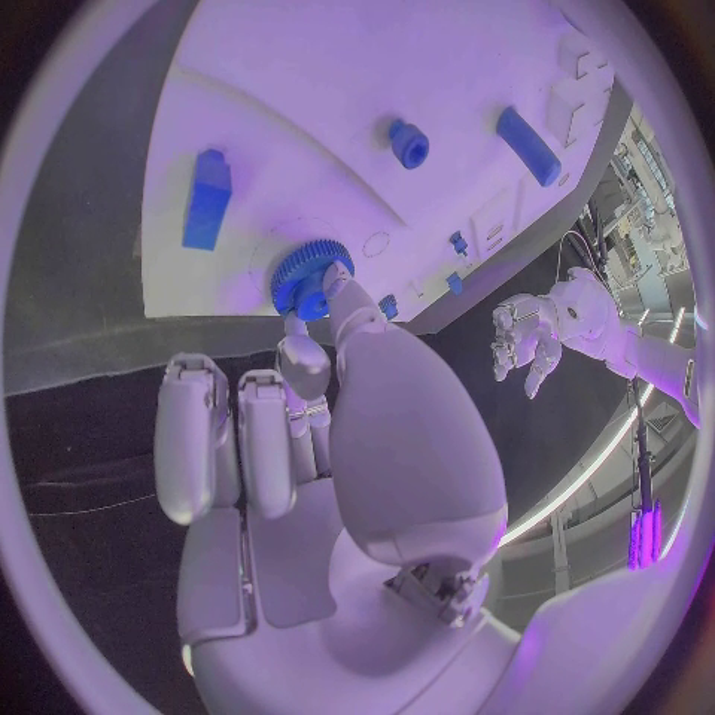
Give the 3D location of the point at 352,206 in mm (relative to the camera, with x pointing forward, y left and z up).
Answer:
(108, -1, 72)

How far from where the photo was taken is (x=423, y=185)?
0.100 meters

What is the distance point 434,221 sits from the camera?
0.481 ft

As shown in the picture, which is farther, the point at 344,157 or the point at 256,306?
the point at 256,306

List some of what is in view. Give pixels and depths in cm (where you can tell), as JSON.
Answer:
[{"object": "gear", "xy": [306, 274], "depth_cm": 12.3}, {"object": "board", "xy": [298, 90]}]

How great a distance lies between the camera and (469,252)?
22.8cm

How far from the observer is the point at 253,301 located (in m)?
0.141

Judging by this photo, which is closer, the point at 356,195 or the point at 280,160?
the point at 280,160

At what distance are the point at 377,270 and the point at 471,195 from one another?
102mm

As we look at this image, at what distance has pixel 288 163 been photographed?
71 mm

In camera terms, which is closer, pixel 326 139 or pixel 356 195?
pixel 326 139

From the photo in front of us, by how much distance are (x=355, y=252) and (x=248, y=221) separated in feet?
0.268

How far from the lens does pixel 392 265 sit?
0.183 meters

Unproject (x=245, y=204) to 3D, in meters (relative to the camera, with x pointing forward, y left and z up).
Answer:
(0.078, 0.051, 0.058)

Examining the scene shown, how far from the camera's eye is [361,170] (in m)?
0.078

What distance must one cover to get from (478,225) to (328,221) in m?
0.158

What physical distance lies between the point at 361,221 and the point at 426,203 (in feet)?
0.151

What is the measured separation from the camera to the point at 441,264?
226 millimetres
